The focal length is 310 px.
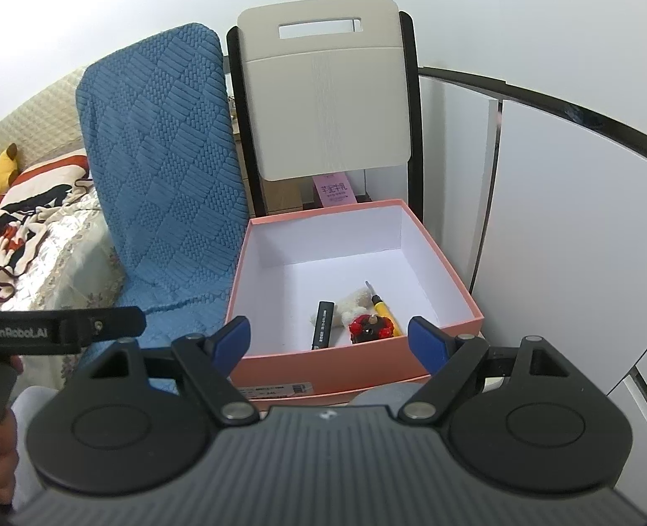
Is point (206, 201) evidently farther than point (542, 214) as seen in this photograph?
Yes

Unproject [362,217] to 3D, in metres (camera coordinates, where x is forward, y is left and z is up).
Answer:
(0.572, -0.072, 0.084)

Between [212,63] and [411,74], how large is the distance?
1.151ft

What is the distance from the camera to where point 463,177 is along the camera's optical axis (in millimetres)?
524

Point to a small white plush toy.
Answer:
[354, 304]

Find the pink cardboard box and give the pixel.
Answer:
(325, 361)

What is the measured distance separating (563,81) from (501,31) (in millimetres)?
142

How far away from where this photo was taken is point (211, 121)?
0.48m

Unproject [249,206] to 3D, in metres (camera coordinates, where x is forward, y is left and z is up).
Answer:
(0.566, 0.140, 0.107)

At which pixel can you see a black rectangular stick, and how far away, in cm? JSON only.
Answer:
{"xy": [323, 325], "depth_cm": 43.1}

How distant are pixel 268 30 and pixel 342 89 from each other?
17.0cm

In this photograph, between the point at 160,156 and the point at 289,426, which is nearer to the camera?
the point at 289,426

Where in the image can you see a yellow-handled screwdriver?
(383, 308)

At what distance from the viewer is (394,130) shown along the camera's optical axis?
52.3 centimetres

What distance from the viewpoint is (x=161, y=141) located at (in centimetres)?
48.8

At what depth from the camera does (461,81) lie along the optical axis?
0.45m

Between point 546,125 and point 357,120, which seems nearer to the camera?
point 546,125

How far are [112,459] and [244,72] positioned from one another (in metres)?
0.55

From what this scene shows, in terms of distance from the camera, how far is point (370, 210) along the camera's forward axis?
568mm

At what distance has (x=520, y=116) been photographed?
330mm

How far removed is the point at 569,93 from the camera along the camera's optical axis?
22.9 centimetres

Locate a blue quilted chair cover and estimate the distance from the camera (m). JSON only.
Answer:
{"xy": [166, 189], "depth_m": 0.537}
